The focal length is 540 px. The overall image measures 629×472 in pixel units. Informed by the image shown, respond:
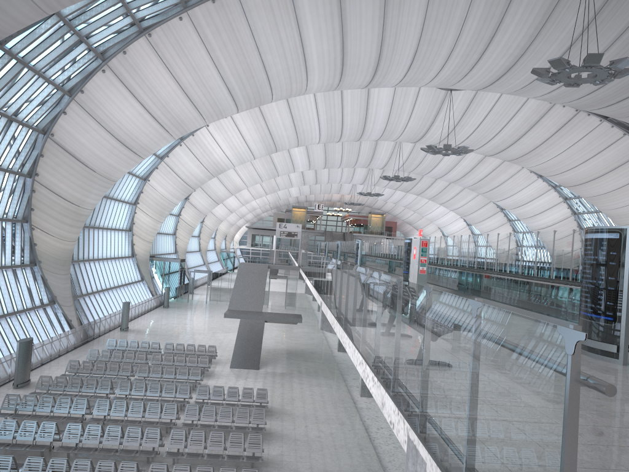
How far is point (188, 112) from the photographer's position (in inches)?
1159

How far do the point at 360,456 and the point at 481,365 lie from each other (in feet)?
49.4

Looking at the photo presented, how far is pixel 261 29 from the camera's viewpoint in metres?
25.8

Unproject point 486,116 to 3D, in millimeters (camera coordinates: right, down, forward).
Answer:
(14280, -9902, 45146)

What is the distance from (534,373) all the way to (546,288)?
10520mm

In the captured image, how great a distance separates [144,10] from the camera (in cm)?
2282

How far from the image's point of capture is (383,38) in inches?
1084

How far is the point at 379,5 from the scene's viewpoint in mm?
25531

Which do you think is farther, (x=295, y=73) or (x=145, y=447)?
(x=295, y=73)

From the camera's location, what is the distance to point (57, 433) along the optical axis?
15.3 metres

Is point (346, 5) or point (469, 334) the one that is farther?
point (346, 5)

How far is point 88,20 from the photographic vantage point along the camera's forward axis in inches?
826

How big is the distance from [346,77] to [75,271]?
66.1ft

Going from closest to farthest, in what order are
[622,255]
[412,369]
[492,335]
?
[492,335] < [412,369] < [622,255]

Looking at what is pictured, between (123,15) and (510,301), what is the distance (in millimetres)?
18913

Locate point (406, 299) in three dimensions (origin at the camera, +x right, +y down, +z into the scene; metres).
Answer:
(0.76, 0.53, 4.53)

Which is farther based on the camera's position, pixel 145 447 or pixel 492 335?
pixel 145 447

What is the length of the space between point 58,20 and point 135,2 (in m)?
3.30

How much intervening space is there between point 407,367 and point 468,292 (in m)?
13.1

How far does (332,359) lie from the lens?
30.6 m

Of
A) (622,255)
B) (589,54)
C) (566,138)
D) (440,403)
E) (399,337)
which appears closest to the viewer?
(440,403)

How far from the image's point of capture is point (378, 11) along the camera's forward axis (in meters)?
25.9

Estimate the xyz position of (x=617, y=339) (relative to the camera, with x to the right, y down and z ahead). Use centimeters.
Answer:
(411, 140, 738)
